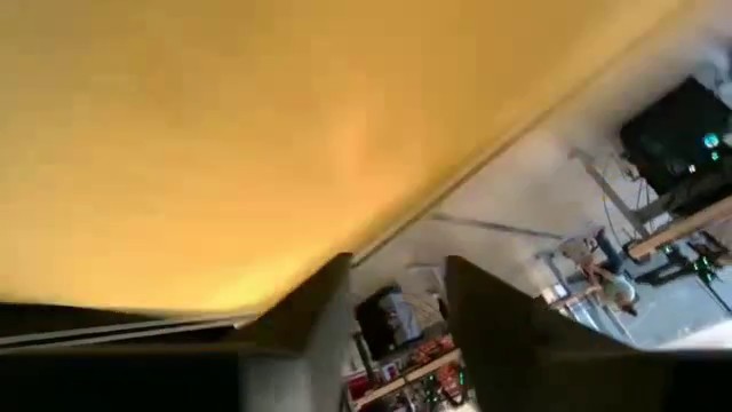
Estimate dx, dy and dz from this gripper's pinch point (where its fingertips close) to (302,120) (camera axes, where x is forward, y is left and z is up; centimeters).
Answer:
(1.8, 3.2, 4.8)

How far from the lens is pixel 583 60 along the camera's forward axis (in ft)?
0.528

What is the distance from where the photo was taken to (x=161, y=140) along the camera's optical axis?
11.1 cm

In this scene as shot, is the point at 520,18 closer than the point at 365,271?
Yes

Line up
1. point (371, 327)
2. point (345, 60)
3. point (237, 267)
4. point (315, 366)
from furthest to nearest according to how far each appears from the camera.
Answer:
point (371, 327) → point (237, 267) → point (345, 60) → point (315, 366)

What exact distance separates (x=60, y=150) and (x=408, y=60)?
0.106 m

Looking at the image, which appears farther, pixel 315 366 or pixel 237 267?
pixel 237 267

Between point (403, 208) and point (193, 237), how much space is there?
110 millimetres

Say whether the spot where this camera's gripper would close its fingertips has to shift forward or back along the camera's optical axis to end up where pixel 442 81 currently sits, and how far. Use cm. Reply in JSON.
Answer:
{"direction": "forward", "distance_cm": 2.8}

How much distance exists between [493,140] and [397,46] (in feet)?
0.301

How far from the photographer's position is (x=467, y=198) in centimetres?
222.8

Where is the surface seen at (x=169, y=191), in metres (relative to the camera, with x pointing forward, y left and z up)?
(0.131, 0.069, 0.006)

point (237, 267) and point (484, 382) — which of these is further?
point (237, 267)

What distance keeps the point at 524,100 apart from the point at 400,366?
3.705 meters

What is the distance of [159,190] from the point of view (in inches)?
5.04

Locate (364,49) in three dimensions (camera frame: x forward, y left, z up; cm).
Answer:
(11.2, 0.1, 4.8)

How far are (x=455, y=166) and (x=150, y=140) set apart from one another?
0.140 m

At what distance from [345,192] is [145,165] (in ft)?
0.279

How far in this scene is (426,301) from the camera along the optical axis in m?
3.701

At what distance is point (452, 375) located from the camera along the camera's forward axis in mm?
3466

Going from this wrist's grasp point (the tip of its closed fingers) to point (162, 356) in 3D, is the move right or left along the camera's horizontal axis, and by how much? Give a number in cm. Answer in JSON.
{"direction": "left", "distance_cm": 2.9}

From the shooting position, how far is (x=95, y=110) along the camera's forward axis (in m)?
0.095

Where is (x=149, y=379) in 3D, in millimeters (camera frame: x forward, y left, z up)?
(35, 21, -16)

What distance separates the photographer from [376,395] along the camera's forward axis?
3.558 meters

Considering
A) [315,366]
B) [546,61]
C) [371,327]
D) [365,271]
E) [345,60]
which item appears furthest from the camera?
[371,327]

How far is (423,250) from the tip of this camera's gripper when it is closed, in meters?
2.699

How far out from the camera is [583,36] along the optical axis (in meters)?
0.146
